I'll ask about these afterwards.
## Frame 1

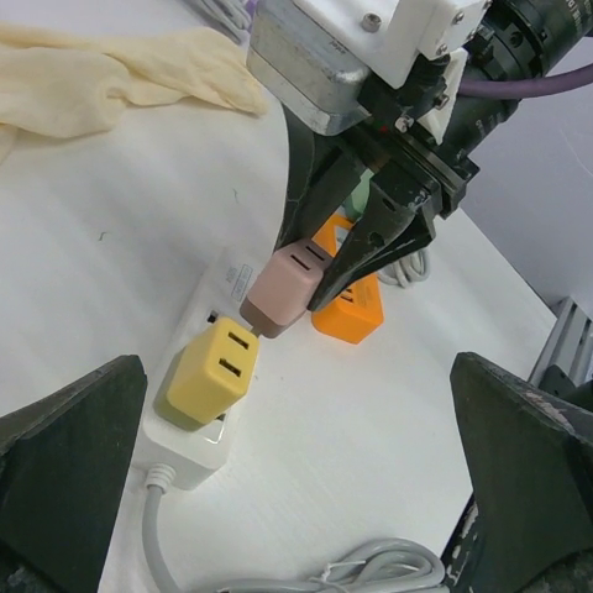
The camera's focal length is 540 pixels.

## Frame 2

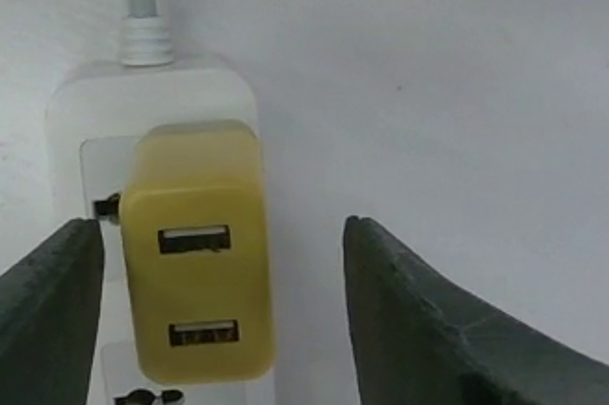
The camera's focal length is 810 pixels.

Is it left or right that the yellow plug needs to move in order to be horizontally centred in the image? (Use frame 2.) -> right
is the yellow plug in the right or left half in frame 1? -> left
